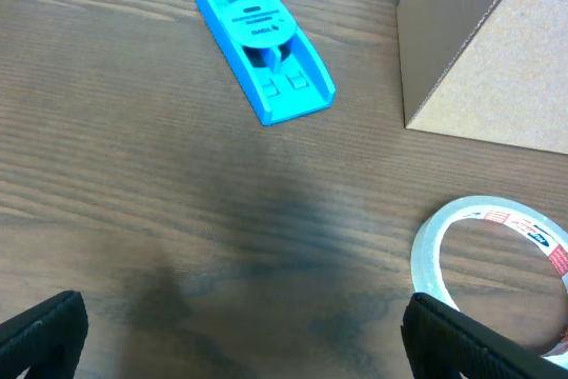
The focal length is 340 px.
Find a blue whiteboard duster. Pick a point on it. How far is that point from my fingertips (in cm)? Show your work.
Where the fingertips would meet: pixel (239, 311), depth ≈ 9.5 cm
Blue whiteboard duster: pixel (276, 63), depth ≈ 23.3 cm
Forward = object depth - fingertip depth = 23.3 - 9.5 = 13.8 cm
Right of the fingertips ≈ 2.4 cm
Down from the fingertips ≈ -12.0 cm
Straight-line distance = √(forward² + right² + down²) = √(13.8² + 2.4² + (-12.0)²) = 18.4 cm
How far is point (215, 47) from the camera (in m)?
0.258
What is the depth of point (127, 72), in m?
0.242
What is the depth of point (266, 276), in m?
0.179
